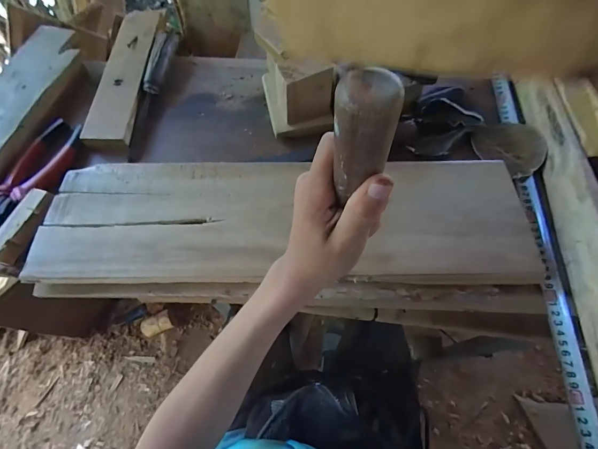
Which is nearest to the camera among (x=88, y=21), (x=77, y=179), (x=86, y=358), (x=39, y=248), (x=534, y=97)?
(x=39, y=248)

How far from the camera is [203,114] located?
485mm

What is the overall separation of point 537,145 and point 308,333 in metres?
0.82

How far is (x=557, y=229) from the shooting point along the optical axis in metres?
0.40

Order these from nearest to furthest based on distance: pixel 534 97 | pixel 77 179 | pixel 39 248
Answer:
pixel 39 248, pixel 77 179, pixel 534 97

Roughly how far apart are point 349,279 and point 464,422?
0.88 m

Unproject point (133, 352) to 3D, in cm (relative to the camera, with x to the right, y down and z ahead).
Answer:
(-53.0, 40.8, 106.5)

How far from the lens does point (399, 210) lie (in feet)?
1.24

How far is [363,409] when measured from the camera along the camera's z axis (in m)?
0.39

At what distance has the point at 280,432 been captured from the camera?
1.193ft

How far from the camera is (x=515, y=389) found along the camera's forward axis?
992mm

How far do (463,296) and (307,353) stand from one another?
0.78 metres

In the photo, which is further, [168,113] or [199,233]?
[168,113]

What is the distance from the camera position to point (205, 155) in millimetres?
462

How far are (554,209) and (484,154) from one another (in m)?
0.11

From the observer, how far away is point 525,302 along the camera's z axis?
37.6cm

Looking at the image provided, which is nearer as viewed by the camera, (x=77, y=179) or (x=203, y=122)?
(x=77, y=179)

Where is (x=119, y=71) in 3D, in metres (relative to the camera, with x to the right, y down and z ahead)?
(-0.263, -0.224, 0.490)

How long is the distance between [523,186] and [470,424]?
2.717ft

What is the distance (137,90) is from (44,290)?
0.29m

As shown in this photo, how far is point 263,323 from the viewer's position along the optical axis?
24.4 cm

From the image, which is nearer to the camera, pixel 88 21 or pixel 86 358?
pixel 88 21

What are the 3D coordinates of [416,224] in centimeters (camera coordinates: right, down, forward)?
(13.2, 0.0, 37.7)
